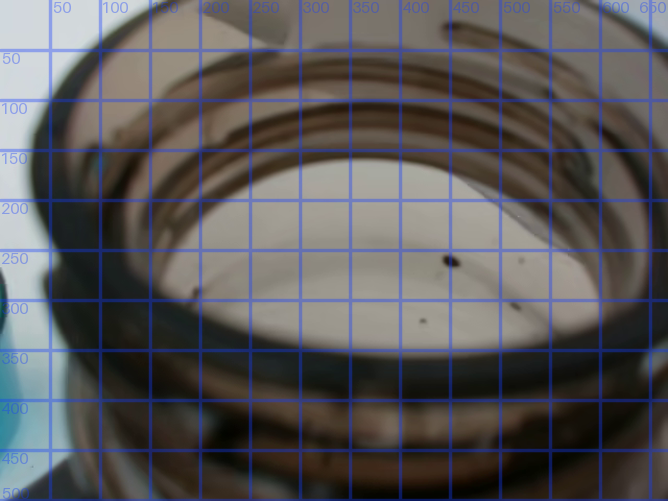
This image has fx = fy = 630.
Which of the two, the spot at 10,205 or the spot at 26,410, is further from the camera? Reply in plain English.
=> Checking the spot at 10,205 against the spot at 26,410, the farther from the camera turns out to be the spot at 10,205.
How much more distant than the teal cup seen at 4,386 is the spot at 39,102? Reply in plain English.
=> Along the optical axis, the spot at 39,102 is offset behind the teal cup seen at 4,386 by 99 mm.
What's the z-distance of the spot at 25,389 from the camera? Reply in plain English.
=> Along the camera's viewing axis, the spot at 25,389 is 267 mm out.
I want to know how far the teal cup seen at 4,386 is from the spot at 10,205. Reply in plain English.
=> The direct distance between the teal cup seen at 4,386 and the spot at 10,205 works out to 102 mm.
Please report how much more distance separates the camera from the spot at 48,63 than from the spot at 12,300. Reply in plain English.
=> Taking the spot at 12,300 as the reference, the spot at 48,63 is farther away by 73 mm.
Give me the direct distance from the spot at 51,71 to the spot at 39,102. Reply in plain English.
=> The real-world distance between the spot at 51,71 and the spot at 39,102 is approximately 24 mm.
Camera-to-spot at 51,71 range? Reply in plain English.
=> The camera sees the spot at 51,71 at a depth of 355 mm.
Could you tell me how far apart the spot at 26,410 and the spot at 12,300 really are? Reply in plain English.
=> The 3D distance between the spot at 26,410 and the spot at 12,300 comes to 51 mm.
